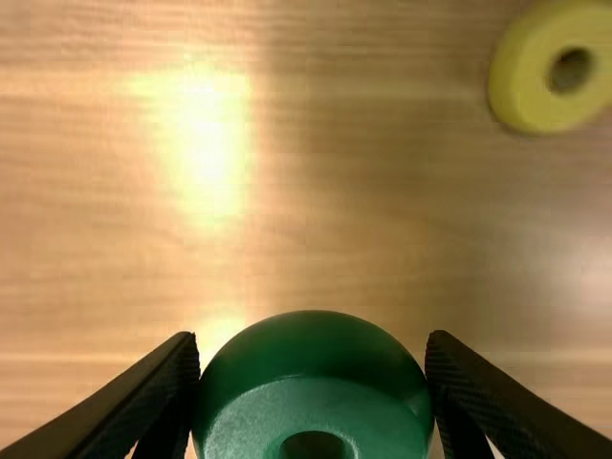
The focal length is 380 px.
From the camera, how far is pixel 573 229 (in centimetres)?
19.5

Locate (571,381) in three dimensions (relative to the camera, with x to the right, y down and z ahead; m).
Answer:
(0.184, 0.108, 0.260)

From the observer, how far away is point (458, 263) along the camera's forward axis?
0.668 ft

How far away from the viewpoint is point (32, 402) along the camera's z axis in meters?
0.253

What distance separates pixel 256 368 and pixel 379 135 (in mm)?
121

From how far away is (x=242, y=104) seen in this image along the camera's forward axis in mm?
157

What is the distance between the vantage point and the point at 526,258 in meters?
0.203

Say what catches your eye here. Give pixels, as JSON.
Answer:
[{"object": "dark green ring", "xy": [311, 349]}]

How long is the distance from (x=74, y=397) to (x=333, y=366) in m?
0.259

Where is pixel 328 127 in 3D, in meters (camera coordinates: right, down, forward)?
(0.008, -0.044, 0.163)

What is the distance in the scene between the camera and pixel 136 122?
159 mm

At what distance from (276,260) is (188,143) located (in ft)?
0.241

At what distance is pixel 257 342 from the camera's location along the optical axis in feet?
0.262

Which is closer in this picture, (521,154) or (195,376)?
(195,376)

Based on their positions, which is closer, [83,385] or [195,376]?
[195,376]

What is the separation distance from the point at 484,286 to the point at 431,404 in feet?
0.503

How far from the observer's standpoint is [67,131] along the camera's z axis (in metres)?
0.160

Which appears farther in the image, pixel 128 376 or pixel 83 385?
pixel 83 385
